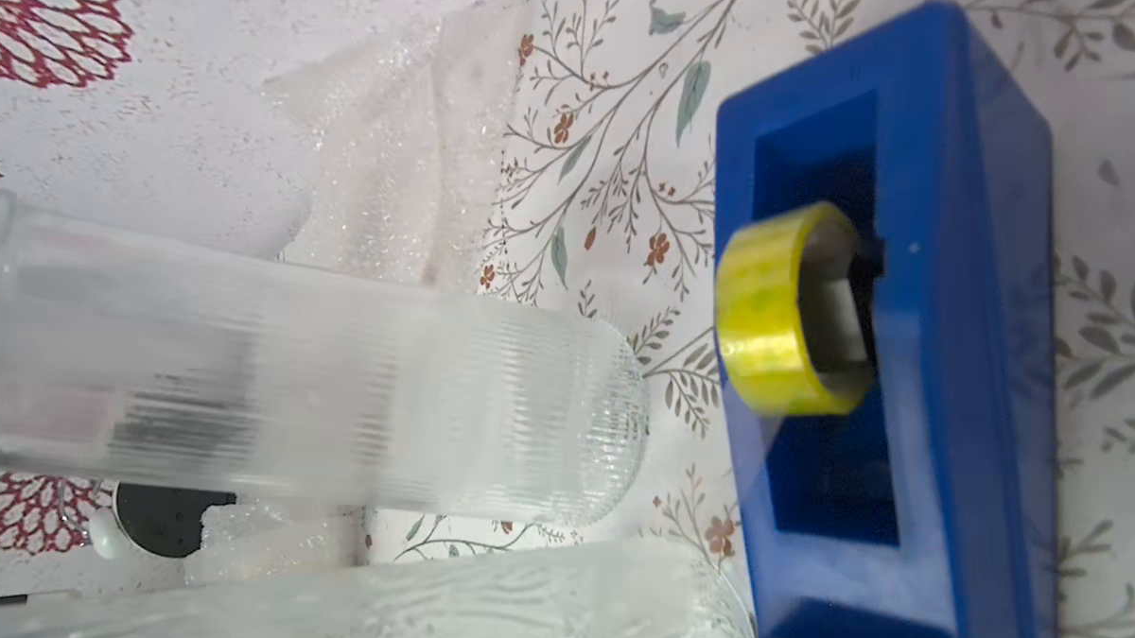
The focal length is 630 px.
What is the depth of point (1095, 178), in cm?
15.7
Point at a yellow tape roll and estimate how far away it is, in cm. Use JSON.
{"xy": [783, 267], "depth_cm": 12.7}
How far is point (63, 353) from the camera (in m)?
0.15
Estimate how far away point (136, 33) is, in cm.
46.4
